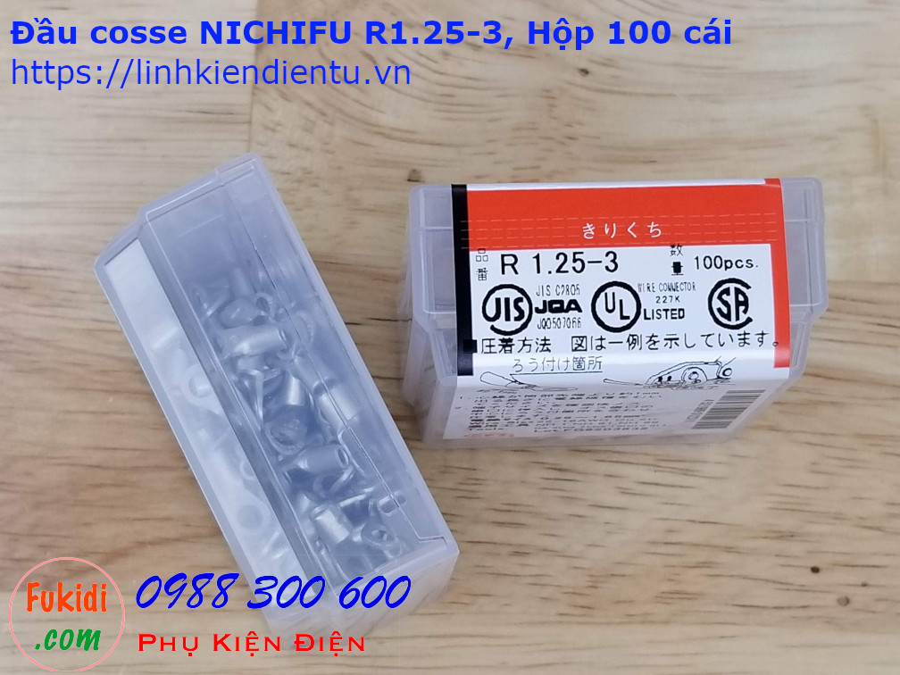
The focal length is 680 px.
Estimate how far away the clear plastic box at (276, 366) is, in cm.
9.4
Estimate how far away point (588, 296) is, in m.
0.093
